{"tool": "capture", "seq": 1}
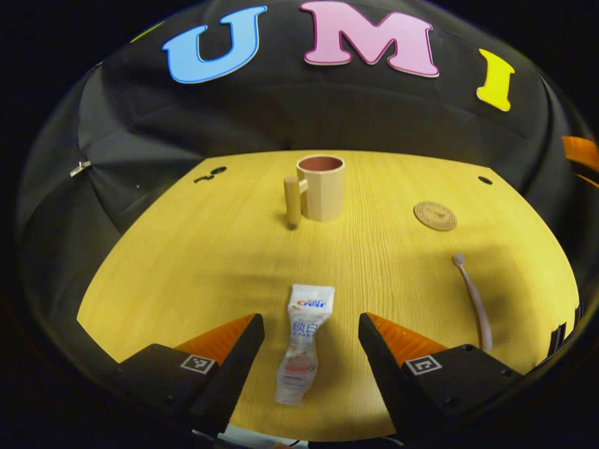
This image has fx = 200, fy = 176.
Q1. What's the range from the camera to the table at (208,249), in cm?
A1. 31.1

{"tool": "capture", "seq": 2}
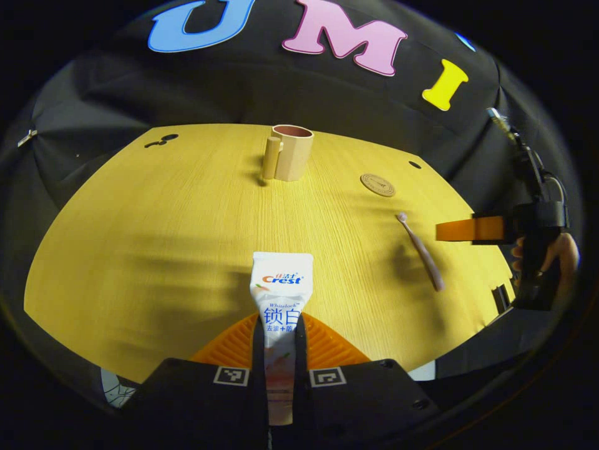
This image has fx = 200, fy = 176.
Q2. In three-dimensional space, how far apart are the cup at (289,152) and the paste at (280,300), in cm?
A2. 29.0

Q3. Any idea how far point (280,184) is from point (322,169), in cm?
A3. 12.7

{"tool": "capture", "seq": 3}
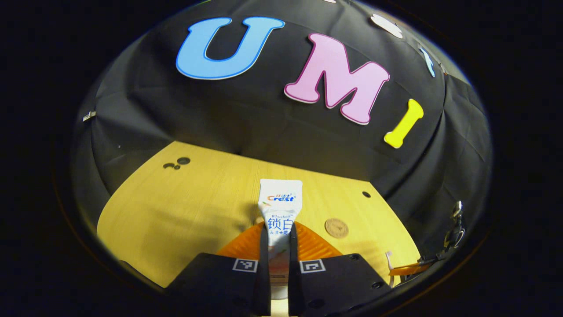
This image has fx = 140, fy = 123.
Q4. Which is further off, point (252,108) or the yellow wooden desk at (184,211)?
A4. point (252,108)

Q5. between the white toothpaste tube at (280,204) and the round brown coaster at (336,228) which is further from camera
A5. round brown coaster

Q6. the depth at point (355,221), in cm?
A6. 42.0

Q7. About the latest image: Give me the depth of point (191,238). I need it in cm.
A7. 22.2

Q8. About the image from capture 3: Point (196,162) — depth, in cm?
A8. 46.3

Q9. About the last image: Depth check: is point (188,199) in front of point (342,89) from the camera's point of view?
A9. Yes.

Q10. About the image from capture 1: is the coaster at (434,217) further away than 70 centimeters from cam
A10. No.

